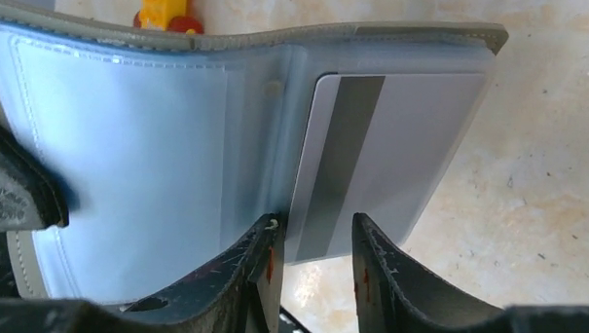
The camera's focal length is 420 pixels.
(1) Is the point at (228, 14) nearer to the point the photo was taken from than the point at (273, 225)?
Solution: No
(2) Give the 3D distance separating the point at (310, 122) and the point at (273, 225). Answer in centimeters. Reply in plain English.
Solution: They're about 3.4 cm apart.
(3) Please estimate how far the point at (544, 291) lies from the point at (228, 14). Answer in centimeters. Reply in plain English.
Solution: approx 28.3 cm
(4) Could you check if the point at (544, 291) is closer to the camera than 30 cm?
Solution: Yes
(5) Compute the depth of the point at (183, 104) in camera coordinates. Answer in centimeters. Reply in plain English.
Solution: 10.1 cm.
